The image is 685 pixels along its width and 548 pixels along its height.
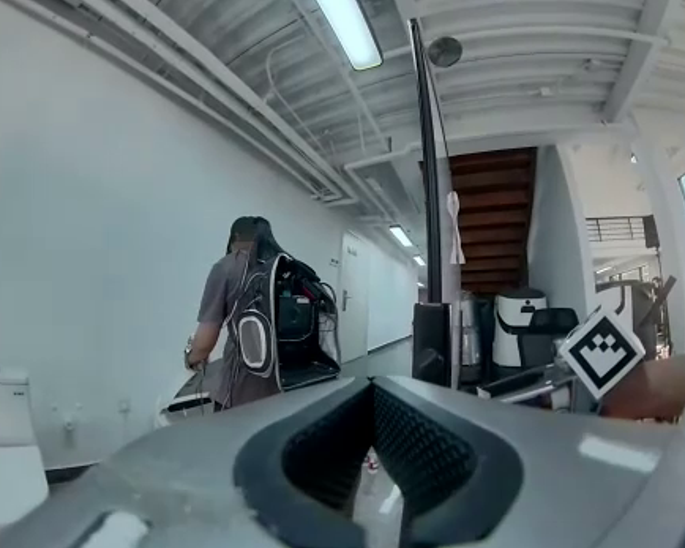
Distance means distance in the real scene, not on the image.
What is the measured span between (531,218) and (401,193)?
171.1 centimetres

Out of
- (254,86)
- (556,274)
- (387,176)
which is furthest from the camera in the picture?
(387,176)

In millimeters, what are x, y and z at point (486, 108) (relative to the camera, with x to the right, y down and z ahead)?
(1261, -1453, 1593)

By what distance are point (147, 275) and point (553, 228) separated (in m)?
3.533

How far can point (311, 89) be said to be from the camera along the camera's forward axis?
1682 millimetres

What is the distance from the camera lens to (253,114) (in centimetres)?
167.7

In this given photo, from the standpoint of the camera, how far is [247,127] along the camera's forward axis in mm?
1856

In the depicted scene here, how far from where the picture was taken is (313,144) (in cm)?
233.7

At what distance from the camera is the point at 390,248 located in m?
4.426

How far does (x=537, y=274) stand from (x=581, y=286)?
1091mm

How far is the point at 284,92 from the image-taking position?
1.715 m

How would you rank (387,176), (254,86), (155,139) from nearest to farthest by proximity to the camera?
(155,139), (254,86), (387,176)

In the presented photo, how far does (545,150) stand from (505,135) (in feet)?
2.086

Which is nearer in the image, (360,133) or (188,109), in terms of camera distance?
(188,109)

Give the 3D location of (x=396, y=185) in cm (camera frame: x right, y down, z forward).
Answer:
(69.7, -113.9, 288.4)

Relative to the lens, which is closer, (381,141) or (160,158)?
(160,158)

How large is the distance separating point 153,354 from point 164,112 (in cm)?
179.1

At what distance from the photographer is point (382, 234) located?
4.295 metres

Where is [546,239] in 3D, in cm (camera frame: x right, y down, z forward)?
(220.5, -34.1, 204.7)

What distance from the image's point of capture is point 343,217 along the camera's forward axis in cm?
360.0

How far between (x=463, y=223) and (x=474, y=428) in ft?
10.035

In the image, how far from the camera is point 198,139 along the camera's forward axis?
5.464 ft

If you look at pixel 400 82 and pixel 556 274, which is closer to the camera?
pixel 400 82
